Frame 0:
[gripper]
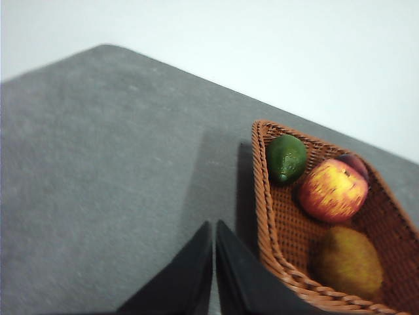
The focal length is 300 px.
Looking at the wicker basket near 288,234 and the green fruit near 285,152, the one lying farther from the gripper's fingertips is the green fruit.
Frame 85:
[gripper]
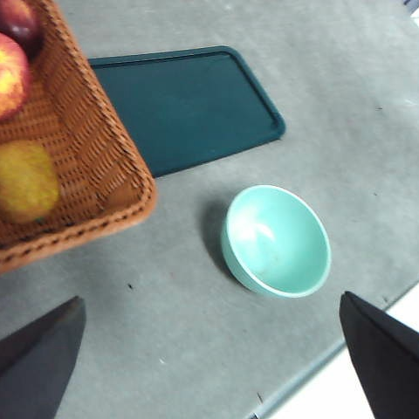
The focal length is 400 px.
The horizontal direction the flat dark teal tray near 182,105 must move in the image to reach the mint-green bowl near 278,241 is right.
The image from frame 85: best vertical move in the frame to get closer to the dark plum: up
